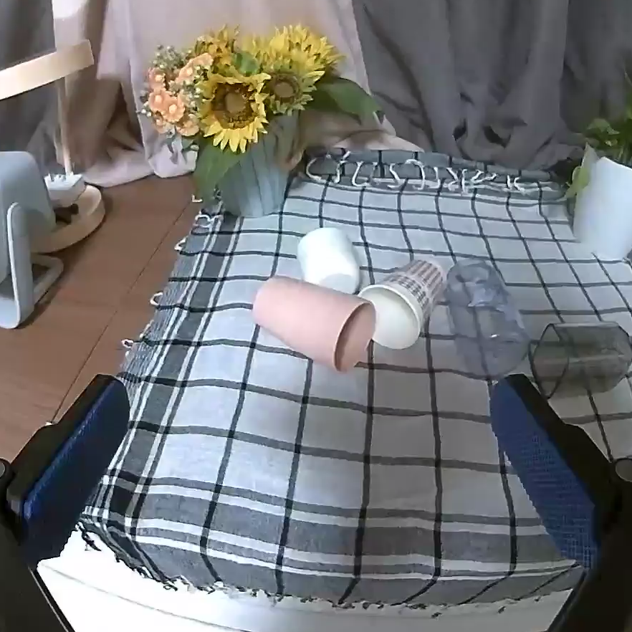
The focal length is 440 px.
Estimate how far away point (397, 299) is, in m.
0.404
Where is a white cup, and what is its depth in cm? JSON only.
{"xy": [329, 258], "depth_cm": 46.9}
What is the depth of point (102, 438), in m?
0.087
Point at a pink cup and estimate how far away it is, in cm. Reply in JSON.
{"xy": [313, 322], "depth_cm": 38.6}
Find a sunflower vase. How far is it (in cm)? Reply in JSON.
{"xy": [254, 179], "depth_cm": 60.3}
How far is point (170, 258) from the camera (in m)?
0.572
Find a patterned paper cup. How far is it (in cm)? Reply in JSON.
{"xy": [405, 301], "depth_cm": 40.0}
